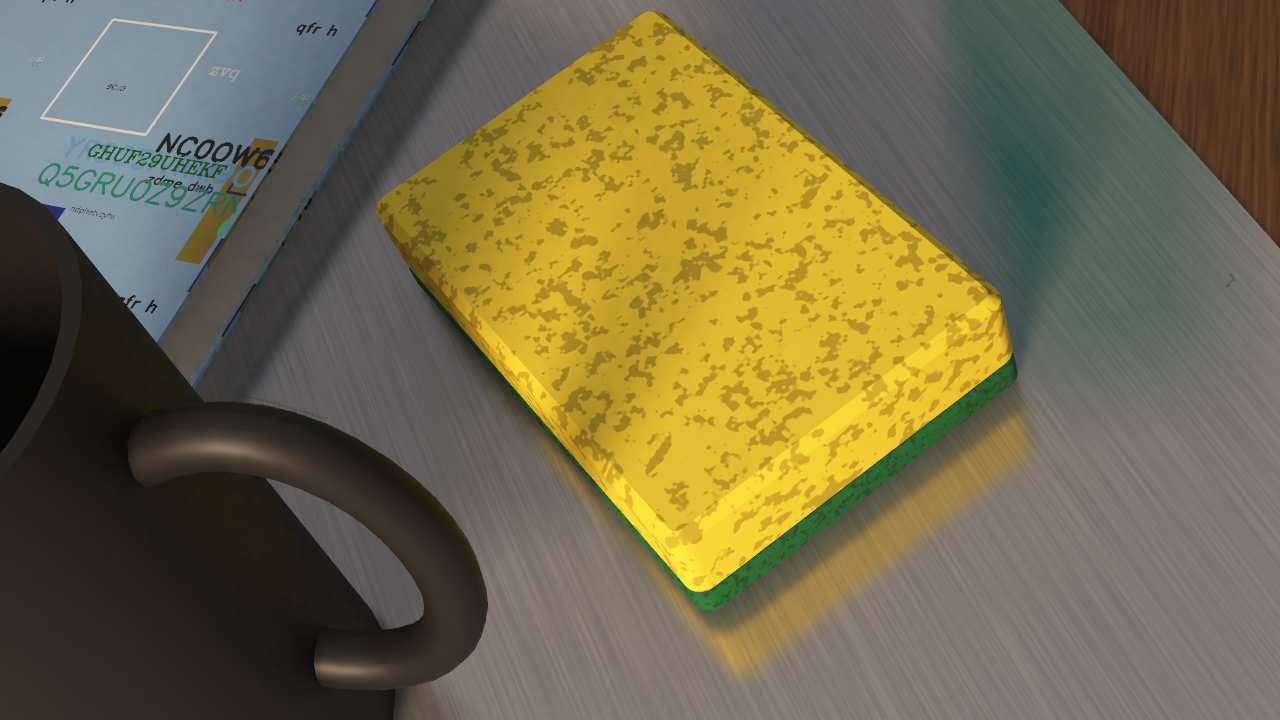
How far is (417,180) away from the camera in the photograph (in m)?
0.39

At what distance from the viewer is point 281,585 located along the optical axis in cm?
30.7

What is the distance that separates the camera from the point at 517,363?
1.153 feet

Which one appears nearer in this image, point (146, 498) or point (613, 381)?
point (146, 498)

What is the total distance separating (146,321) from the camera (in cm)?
39.7

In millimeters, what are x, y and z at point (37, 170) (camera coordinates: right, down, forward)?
(-137, -43, 436)

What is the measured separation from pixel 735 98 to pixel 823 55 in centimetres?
4.4

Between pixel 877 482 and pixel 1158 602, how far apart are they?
0.05 m

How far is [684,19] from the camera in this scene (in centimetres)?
43.0

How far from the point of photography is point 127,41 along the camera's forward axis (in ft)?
1.49

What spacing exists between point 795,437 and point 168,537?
106mm

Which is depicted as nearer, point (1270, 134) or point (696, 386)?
point (696, 386)

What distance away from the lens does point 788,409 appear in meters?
0.33

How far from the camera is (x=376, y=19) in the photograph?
44.1cm

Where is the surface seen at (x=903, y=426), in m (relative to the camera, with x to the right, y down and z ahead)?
(0.046, 0.012, 0.335)

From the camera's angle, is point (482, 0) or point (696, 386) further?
point (482, 0)

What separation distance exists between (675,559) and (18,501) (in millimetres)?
115
